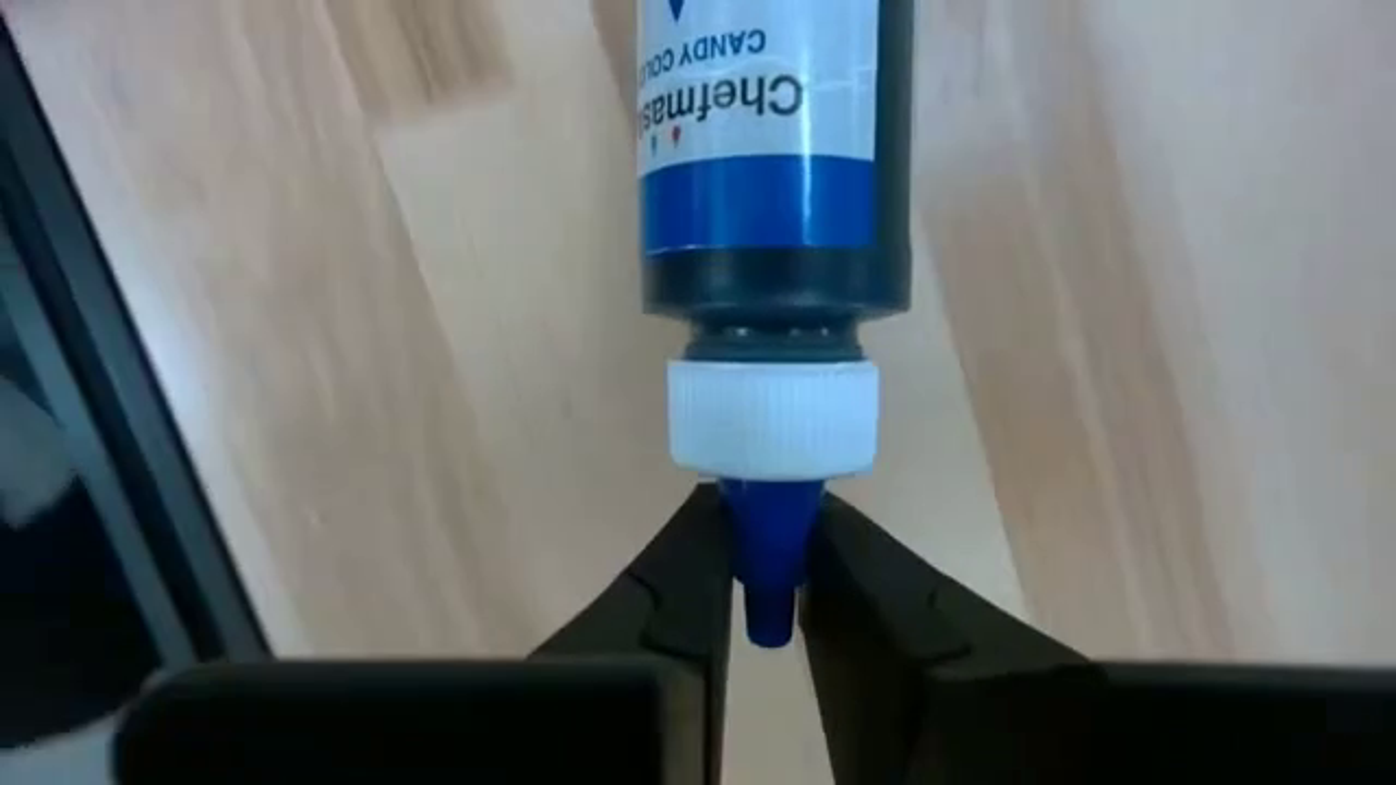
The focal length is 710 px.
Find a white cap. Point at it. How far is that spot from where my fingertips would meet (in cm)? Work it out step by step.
Where the fingertips would meet: at (768, 517), depth ≈ 10.9 cm
White cap: at (773, 421), depth ≈ 8.3 cm
Ahead = object depth − fingertip depth = 8.3 − 10.9 = -2.6 cm
Right of the fingertips ≈ -0.2 cm
Down from the fingertips ≈ -1.6 cm
Total distance = √(ahead² + right² + down²) = √((-2.6)² + (-0.2)² + (-1.6)²) = 3.1 cm
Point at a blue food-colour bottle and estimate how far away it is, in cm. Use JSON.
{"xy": [773, 105], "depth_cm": 7.8}
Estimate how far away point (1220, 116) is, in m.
0.121
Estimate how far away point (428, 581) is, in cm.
13.4
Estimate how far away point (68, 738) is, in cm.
13.9
